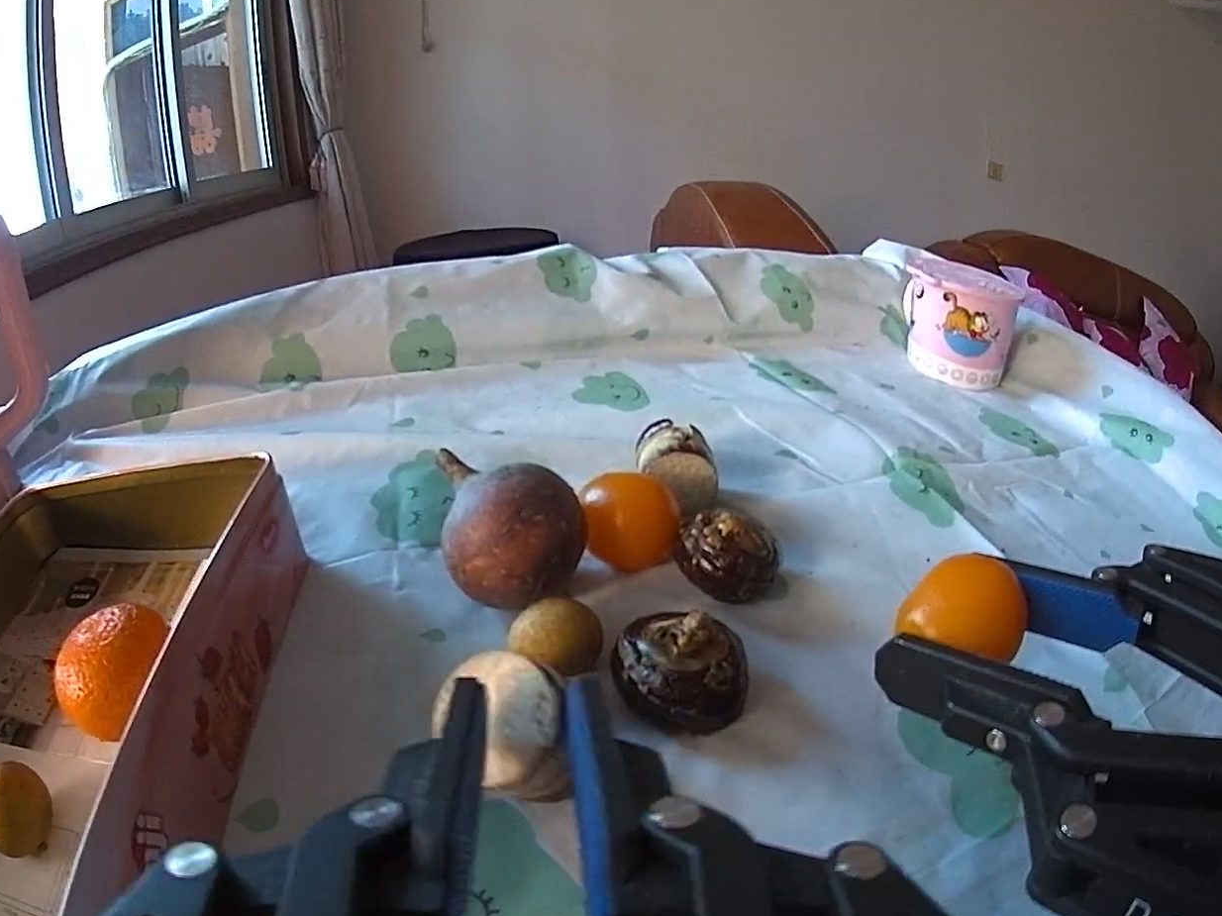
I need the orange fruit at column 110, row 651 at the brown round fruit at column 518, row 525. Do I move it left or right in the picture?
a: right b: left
a
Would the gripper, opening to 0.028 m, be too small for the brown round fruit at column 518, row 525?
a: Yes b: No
a
